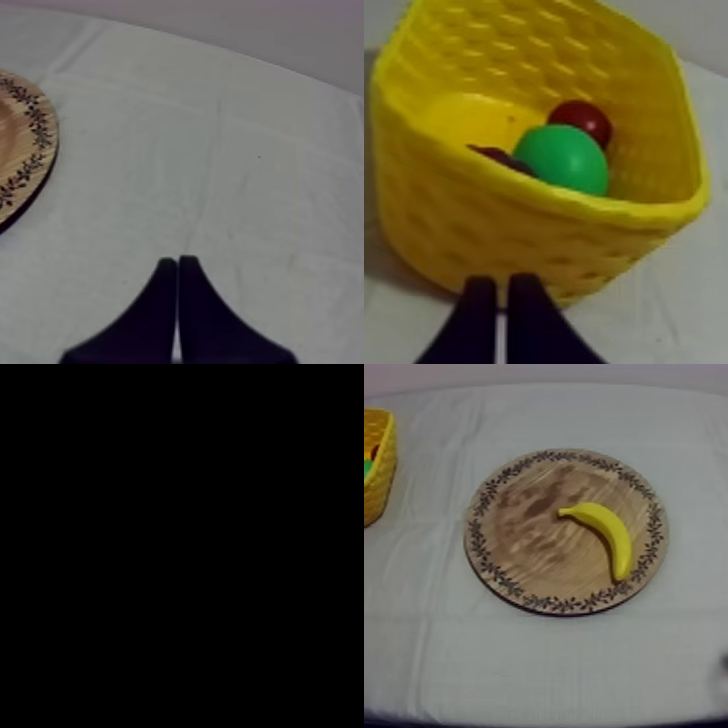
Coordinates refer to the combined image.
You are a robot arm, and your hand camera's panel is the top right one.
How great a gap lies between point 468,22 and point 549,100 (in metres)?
0.087

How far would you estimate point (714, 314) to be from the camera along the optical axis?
0.373m

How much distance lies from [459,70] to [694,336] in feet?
0.814

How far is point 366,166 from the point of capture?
0.391 meters

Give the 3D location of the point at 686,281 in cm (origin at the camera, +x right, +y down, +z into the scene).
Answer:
(9.2, 6.5, 38.9)

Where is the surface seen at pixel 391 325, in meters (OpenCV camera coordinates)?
(-0.080, 0.076, 0.309)

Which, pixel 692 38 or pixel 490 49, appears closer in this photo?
pixel 490 49

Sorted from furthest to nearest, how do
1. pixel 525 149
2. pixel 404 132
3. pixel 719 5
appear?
pixel 719 5 → pixel 525 149 → pixel 404 132

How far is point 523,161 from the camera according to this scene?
37.3cm

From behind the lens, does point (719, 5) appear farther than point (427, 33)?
Yes

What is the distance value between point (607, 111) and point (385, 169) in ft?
0.664

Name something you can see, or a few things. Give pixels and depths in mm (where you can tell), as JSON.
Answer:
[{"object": "green toy fruit", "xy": [561, 158], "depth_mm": 366}, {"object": "small red fruit", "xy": [578, 122]}]

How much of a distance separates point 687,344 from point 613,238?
0.115m

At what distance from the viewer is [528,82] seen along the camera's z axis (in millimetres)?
460

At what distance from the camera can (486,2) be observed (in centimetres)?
42.2

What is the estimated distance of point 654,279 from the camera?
38.3 centimetres

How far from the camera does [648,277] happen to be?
1.259 feet

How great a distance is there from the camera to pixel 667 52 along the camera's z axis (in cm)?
41.0
